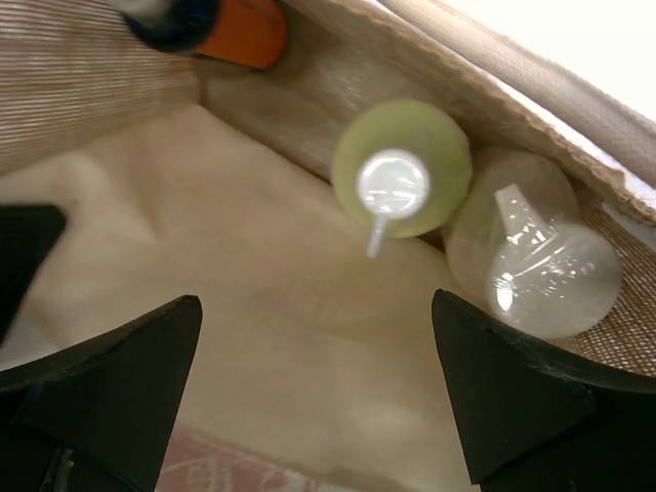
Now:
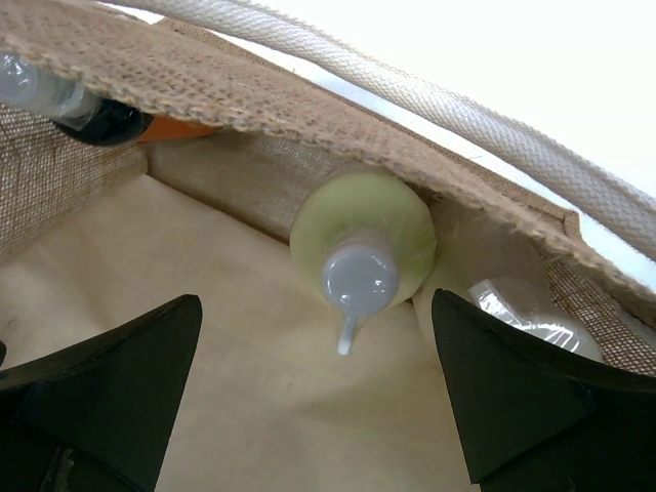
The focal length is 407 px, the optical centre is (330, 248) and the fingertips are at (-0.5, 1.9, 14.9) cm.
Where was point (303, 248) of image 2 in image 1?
[343, 167]
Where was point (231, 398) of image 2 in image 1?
[263, 308]
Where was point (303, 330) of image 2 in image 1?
[337, 259]
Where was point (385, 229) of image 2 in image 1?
[423, 146]
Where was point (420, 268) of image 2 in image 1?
[454, 193]
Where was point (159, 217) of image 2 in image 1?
[209, 142]
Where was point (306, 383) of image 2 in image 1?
[336, 306]
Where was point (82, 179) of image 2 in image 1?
[144, 86]
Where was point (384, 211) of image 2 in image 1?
[423, 130]
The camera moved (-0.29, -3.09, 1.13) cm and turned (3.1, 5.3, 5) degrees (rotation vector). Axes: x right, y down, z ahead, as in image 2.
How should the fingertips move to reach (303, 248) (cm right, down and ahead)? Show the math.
In image 1: (343, 167)
Lens distortion: small
With the camera's turn undone = (343, 167) rotated by (-3.1, -5.3, -5) degrees = (299, 190)
Parallax in y = 190 - 248 = -58 px
Pixels from centre = 190 - 248 = -58 px
Depth = (focal length * move down - pixels from centre * move ahead) / parallax = (407 * (-3.09) - (-58) * 1.13) / (-58) = (-1257.63 - (-65.54)) / (-58) = -1192.09 / (-58) = 20.6 cm
Right of the camera = (x - centre x) * depth / focal length = (303 - 330) * 20.6 / 407 = -1.4 cm
Down from the camera = (y - centre y) * depth / focal length = (248 - 248) * 20.6 / 407 = 0.0 cm
From the fingertips = (right, down, depth) - fingertips = (-1.4, 0.0, 20.6) - (-0.5, 1.9, 14.9) = (-0.9, -1.9, 5.7) cm
Is that point where the fingertips would close? no
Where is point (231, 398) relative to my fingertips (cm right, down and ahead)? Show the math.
In image 1: (263, 308)
Lens distortion: small
With the camera's turn undone = (263, 308) rotated by (-3.1, -5.3, -5) degrees = (229, 340)
Parallax in y = 340 - 398 = -58 px
Pixels from centre = 340 - 248 = 92 px
Depth = (focal length * move down - pixels from centre * move ahead) / parallax = (407 * (-3.09) - 92 * 1.13) / (-58) = (-1257.63 - 103.96) / (-58) = -1361.59 / (-58) = 23.5 cm
Right of the camera = (x - centre x) * depth / focal length = (231 - 330) * 23.5 / 407 = -5.7 cm
Down from the camera = (y - centre y) * depth / focal length = (398 - 248) * 23.5 / 407 = 8.7 cm
From the fingertips = (right, down, depth) - fingertips = (-5.7, 8.7, 23.5) - (-0.5, 1.9, 14.9) = (-5.2, 6.8, 8.6) cm
Is that point where the fingertips would close? no
